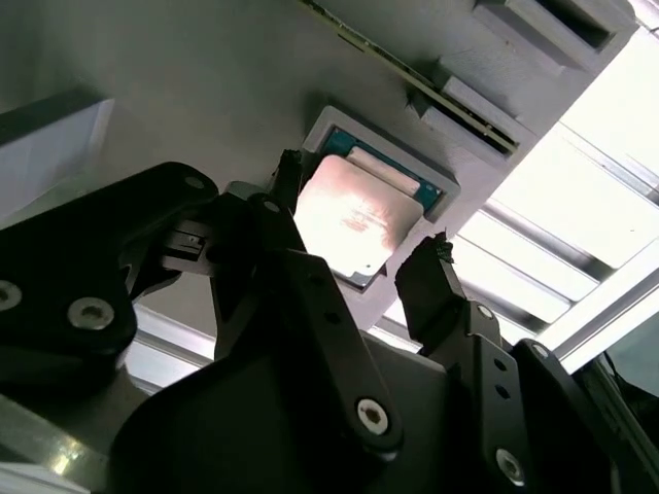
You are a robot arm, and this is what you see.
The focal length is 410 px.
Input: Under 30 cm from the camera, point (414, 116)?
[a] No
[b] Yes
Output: b
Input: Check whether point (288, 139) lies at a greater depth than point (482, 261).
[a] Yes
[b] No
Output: b
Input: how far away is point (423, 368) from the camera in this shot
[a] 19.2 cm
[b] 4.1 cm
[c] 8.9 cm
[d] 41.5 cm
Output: c
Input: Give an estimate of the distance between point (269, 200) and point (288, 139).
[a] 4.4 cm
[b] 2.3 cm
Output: a
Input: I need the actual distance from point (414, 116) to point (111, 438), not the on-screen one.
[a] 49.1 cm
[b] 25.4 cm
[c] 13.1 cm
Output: c
